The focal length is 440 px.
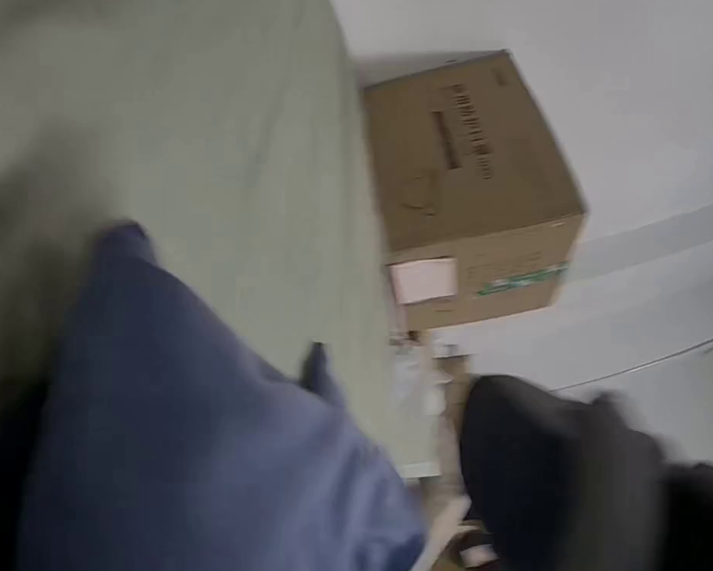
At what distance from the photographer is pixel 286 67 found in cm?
33.9

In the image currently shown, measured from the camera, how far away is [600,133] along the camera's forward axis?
1.55 meters

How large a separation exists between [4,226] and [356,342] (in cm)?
41.3

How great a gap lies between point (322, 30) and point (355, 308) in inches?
18.71

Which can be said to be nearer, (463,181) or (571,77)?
(463,181)

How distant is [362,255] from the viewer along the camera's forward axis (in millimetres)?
598

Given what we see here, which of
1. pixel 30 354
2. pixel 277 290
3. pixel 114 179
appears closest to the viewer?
pixel 30 354

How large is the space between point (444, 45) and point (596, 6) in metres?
0.52

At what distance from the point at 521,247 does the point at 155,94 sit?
1.00 metres

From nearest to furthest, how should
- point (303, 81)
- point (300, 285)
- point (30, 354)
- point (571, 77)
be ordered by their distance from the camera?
point (30, 354)
point (300, 285)
point (303, 81)
point (571, 77)

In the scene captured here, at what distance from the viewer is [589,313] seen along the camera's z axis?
2794 millimetres

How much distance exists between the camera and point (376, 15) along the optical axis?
1.03 meters

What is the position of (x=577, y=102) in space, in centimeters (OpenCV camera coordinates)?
(83.8, -60.7, 139.7)

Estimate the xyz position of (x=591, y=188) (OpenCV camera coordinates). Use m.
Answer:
(1.135, -0.394, 1.890)

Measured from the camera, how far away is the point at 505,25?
1.10 m

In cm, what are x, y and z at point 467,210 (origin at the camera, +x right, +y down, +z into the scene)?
(26.1, -16.5, 99.6)

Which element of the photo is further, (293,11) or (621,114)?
(621,114)

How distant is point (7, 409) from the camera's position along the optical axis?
0.07m

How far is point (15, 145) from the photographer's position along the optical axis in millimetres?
75

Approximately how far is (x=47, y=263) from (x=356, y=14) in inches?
46.64

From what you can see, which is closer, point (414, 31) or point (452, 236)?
point (452, 236)

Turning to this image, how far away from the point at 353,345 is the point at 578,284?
231.6cm

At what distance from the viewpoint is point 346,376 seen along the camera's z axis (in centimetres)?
39.6
